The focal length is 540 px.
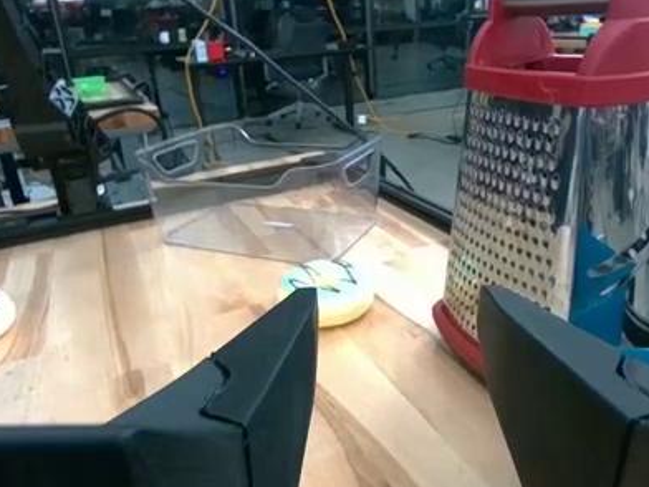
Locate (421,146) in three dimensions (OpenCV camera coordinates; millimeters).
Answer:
(756, -753, 4137)

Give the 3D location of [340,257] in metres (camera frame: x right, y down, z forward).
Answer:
(0.017, 0.014, 0.563)

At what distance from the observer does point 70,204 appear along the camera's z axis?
0.70 metres

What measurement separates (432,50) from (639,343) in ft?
15.93

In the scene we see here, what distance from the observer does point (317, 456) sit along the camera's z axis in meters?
0.32

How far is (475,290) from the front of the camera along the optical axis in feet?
1.15

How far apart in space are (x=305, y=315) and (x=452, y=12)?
5.16m

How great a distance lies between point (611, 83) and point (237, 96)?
447.3cm

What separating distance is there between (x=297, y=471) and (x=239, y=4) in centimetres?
455.4

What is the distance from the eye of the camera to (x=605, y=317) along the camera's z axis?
0.29 metres

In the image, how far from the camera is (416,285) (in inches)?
19.58

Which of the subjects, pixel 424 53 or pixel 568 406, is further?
pixel 424 53

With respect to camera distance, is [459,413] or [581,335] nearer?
[581,335]

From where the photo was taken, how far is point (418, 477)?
0.30m

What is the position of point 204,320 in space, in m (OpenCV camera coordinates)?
(-0.102, 0.066, 0.473)

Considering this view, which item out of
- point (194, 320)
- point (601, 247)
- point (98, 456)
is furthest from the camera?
point (194, 320)

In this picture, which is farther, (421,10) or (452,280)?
(421,10)

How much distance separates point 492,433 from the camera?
32.0 cm

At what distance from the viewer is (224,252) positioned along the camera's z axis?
601 millimetres

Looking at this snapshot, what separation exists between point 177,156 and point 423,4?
451.2cm

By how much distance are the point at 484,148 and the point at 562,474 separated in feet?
0.90

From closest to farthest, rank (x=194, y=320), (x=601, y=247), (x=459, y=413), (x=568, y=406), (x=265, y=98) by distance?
(x=568, y=406), (x=601, y=247), (x=459, y=413), (x=194, y=320), (x=265, y=98)

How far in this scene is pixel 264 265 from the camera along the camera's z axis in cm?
56.3
